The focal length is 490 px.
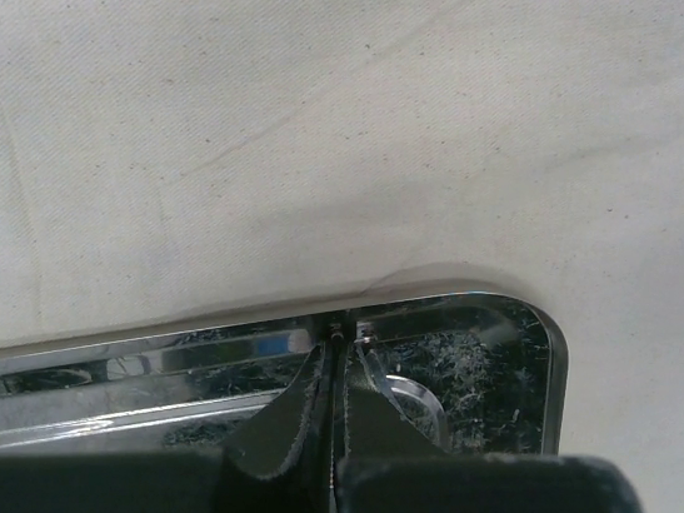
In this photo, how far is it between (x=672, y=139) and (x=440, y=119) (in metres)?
0.065

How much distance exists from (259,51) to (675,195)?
0.120 metres

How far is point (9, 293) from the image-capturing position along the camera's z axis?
133 mm

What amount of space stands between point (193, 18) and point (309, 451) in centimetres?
9.2

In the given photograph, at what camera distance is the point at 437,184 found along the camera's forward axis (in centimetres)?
12.8

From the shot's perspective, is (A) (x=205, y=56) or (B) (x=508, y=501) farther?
(A) (x=205, y=56)

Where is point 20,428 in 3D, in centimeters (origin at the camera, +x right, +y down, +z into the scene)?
(-10.0, 5.4, 15.4)

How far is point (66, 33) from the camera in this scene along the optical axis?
107mm

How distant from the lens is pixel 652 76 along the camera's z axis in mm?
119

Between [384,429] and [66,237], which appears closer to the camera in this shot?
[384,429]

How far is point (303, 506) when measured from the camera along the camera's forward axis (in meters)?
0.051

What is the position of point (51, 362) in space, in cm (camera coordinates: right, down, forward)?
(-8.3, 3.0, 14.2)

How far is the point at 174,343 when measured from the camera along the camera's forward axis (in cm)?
14.2

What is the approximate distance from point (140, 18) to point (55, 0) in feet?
0.055

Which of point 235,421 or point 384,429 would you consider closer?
point 384,429

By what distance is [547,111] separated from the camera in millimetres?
121

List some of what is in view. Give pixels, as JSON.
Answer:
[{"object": "scissors-like ring handle", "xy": [414, 396]}]

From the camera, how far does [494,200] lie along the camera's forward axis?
0.131 m
